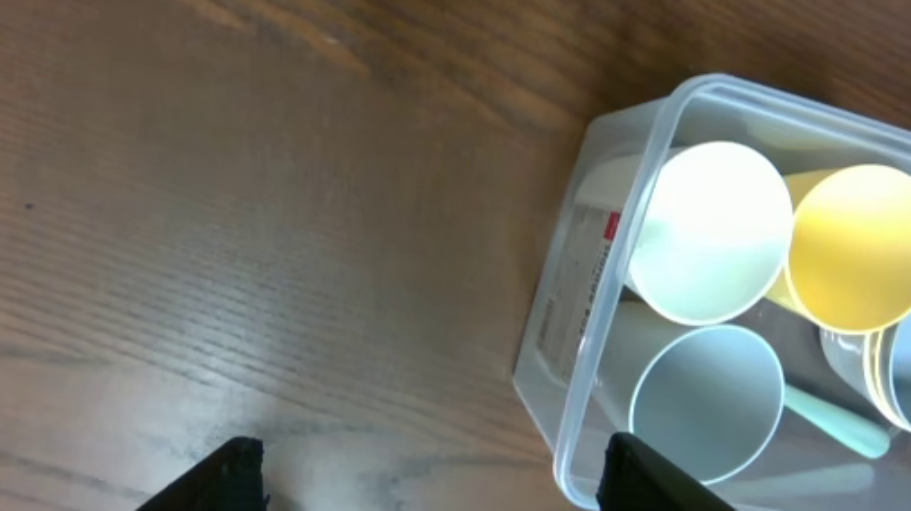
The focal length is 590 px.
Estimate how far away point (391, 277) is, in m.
0.32
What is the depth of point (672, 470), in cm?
7.9
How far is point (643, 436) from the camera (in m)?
0.28
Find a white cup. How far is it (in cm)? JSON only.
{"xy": [690, 380], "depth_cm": 29.2}
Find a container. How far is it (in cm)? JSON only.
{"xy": [897, 506], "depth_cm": 34.5}
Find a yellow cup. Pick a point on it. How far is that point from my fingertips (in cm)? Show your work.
Where the fingertips would meet: pixel (414, 466), depth ~ 9.5 cm
Yellow cup: pixel (854, 283), depth ~ 27.0 cm
Ahead = object depth - fingertip depth = 27.0 - 9.5 = 17.5 cm
Right of the fingertips ~ 20.4 cm
Down from the fingertips ~ -2.2 cm
Total distance = sqrt(ahead**2 + right**2 + down**2) = sqrt(17.5**2 + 20.4**2 + (-2.2)**2) = 27.0 cm
